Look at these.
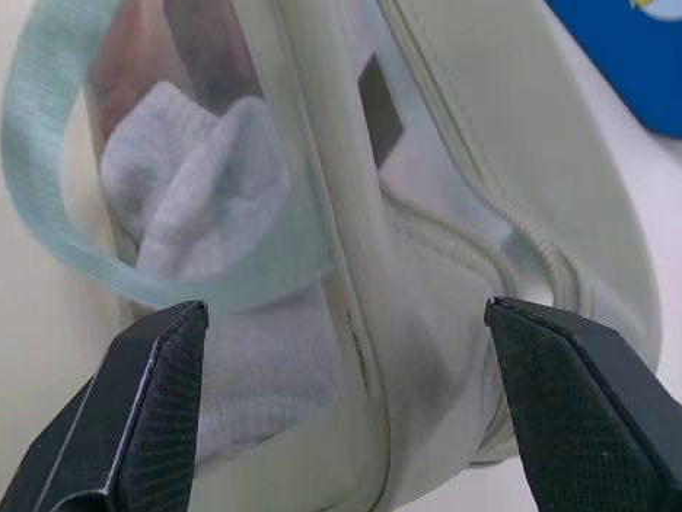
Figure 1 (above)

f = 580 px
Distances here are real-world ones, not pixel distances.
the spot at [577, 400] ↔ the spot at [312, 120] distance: 61 mm
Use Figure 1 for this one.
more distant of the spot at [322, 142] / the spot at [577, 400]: the spot at [322, 142]
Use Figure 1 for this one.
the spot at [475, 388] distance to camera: 109 mm
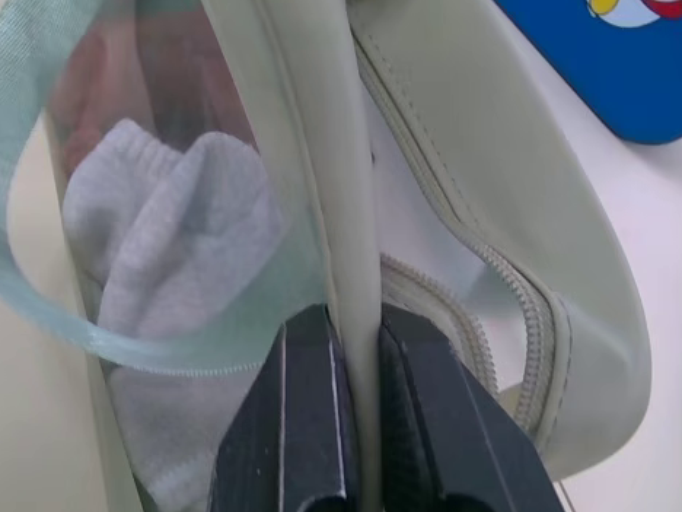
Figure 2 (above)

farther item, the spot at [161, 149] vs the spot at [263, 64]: the spot at [161, 149]
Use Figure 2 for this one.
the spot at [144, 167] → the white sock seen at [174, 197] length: 16 mm
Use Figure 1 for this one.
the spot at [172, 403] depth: 73 mm
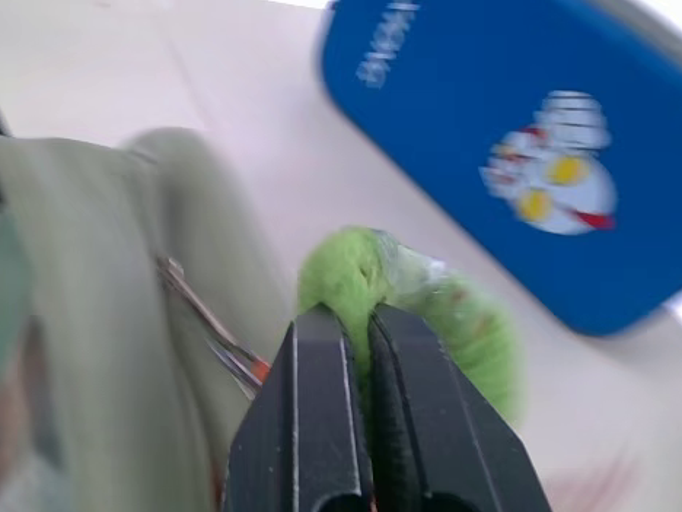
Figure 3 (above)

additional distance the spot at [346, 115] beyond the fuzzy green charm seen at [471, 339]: 417 mm
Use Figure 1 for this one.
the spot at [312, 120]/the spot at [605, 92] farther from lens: the spot at [605, 92]
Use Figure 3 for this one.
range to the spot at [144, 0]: 536 mm
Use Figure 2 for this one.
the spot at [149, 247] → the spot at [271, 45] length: 103 mm
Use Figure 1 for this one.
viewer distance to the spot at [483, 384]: 111 mm
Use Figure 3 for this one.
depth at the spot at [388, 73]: 484 mm
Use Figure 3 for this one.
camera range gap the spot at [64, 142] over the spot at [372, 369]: 78 mm
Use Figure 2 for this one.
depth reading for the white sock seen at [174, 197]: 172 mm
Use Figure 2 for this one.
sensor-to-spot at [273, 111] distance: 87 mm
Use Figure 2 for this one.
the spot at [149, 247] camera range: 171 mm
